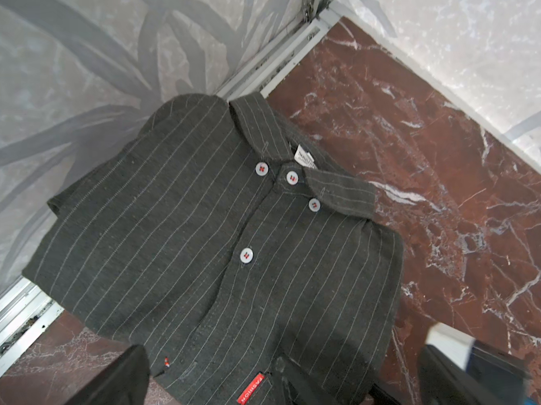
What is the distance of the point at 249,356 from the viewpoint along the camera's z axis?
0.209m

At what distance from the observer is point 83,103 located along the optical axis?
264 millimetres

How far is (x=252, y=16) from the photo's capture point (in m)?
0.389

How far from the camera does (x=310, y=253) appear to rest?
0.233 m

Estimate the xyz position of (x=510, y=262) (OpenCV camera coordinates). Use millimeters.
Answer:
(332, 78, 357)

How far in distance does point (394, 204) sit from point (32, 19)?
0.387m

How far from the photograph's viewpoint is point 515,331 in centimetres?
33.2

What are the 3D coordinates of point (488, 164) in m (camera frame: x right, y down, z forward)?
(0.332, -0.054, 0.398)

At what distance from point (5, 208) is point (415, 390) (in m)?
0.460

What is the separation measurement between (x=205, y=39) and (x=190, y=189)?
0.719ft

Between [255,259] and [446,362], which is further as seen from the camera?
[255,259]

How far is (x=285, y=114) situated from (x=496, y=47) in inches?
12.17

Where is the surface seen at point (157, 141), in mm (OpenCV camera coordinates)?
(-84, -43, 209)

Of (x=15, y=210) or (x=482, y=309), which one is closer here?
(x=15, y=210)

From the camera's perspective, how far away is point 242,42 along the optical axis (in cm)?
40.9

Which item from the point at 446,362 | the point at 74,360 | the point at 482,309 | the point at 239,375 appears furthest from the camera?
the point at 482,309

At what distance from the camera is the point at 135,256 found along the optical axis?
198 millimetres

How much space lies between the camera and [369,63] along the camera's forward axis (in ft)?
1.386

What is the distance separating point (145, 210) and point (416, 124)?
15.27 inches

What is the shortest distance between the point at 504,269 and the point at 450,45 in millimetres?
317

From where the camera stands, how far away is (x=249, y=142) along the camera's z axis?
0.240 meters

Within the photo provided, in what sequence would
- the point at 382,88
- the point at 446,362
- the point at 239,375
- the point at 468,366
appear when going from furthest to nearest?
1. the point at 382,88
2. the point at 239,375
3. the point at 468,366
4. the point at 446,362

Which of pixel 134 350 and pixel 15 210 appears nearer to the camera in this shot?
pixel 134 350
